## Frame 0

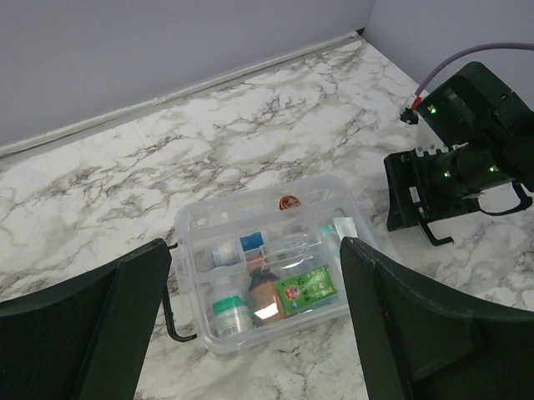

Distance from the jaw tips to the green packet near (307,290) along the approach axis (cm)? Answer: 6.4 cm
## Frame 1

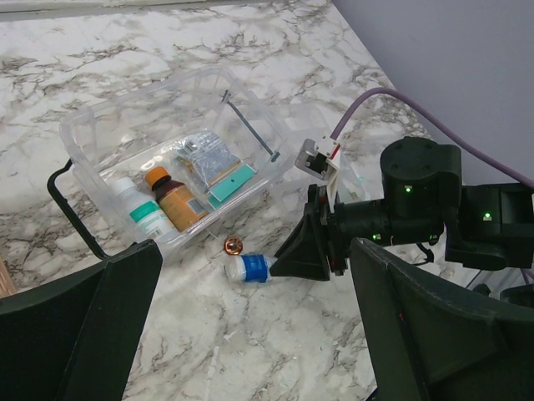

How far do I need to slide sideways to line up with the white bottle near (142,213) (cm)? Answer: 13.9 cm to the left
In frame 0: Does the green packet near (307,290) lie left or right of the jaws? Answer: right
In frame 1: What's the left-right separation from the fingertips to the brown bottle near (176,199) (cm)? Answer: 10.6 cm to the left
